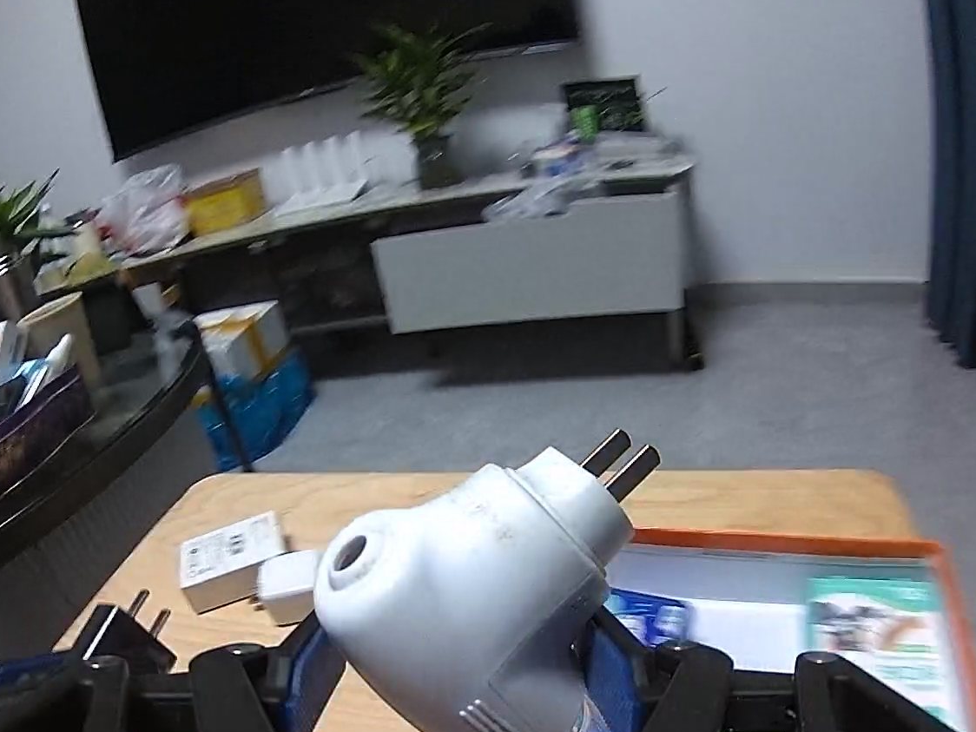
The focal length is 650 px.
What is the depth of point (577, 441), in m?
1.225
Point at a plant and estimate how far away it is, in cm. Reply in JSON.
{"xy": [420, 75], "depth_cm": 122.9}
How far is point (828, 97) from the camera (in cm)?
121.8
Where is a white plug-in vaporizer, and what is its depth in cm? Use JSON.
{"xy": [459, 604], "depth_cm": 10.2}
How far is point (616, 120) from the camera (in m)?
1.340
